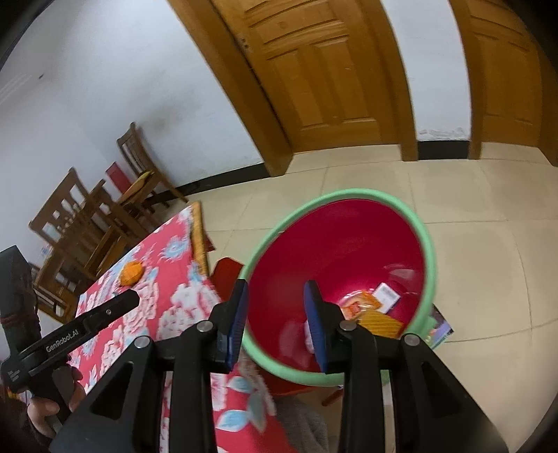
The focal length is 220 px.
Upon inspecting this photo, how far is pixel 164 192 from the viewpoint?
2.03 meters

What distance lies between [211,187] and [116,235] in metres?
0.95

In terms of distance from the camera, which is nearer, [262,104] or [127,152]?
[262,104]

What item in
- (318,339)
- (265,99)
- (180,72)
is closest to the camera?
(318,339)

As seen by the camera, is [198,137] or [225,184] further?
[225,184]

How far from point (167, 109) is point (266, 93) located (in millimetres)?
737

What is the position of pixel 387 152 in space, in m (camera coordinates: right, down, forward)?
(0.696, -0.499, 1.165)

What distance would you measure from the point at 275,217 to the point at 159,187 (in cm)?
150.7

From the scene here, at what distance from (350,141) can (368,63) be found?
57.7cm

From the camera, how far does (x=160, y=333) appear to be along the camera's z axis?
0.24 metres

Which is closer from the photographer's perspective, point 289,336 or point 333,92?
point 289,336

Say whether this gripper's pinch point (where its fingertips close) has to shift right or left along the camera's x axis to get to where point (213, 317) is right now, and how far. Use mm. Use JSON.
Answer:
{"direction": "left", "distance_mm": 28}

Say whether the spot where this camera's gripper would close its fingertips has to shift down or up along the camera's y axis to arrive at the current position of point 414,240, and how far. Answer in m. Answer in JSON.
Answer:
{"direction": "up", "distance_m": 0.026}

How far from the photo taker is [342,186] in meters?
1.14

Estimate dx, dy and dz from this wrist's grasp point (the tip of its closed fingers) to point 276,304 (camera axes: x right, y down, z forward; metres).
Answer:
(-0.002, 0.080, 0.201)

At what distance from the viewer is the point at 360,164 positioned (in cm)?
119.5

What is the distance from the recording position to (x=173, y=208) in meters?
1.95

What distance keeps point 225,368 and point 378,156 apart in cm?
138.2

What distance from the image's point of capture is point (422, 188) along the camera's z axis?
879 mm

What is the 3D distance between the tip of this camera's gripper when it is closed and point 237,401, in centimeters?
13.4

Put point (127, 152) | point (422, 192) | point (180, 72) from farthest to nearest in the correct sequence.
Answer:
point (127, 152), point (180, 72), point (422, 192)

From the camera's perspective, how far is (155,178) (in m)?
1.60

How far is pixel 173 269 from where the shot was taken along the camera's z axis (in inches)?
12.88

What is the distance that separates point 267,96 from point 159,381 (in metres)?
1.56

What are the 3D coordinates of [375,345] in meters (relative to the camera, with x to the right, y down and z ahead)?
(0.035, 0.041, 0.063)

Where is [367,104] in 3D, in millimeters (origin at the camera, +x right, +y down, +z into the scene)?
(552, -778, 1068)

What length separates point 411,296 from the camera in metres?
0.33
